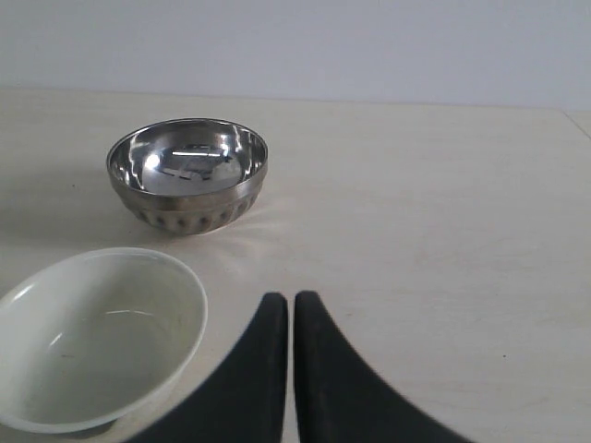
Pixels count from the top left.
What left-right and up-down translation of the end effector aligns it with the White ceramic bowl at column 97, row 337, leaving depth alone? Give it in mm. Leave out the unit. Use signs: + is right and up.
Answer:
-130, -120
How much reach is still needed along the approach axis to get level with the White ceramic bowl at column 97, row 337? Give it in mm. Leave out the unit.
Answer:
158
